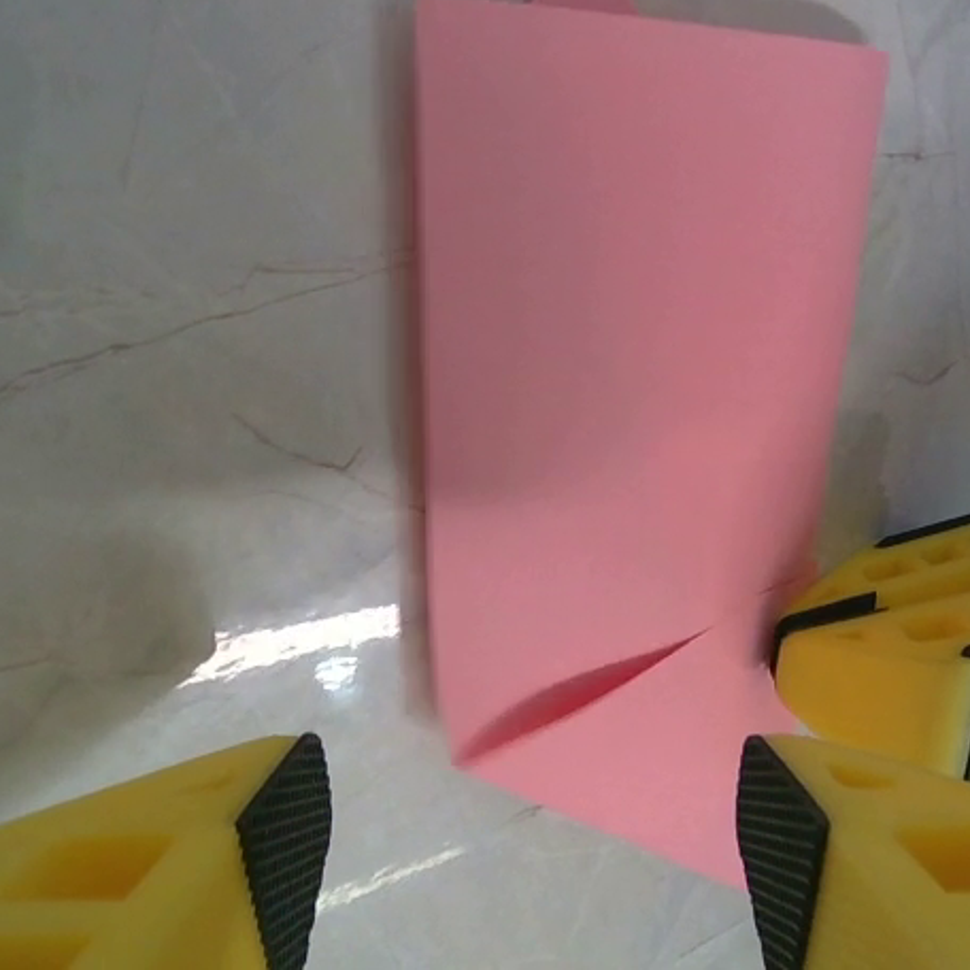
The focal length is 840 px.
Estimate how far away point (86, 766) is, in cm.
9.8
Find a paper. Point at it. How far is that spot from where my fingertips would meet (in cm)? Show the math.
Where the fingertips would meet: pixel (531, 778), depth ≈ 9.3 cm
Paper: pixel (630, 375), depth ≈ 13.3 cm
Forward = object depth − fingertip depth = 13.3 − 9.3 = 4.0 cm
Right of the fingertips ≈ 1.6 cm
Down from the fingertips ≈ -4.9 cm
Total distance = √(forward² + right² + down²) = √(4.0² + 1.6² + (-4.9)²) = 6.5 cm
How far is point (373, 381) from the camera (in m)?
0.11
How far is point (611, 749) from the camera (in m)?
0.16
